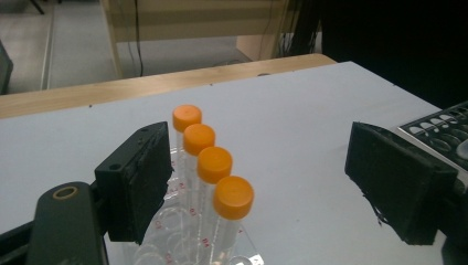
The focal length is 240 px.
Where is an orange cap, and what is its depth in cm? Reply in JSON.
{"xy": [233, 197], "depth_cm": 12.1}
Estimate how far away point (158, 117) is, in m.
0.35
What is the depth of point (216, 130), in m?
0.35
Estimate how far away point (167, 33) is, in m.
1.46
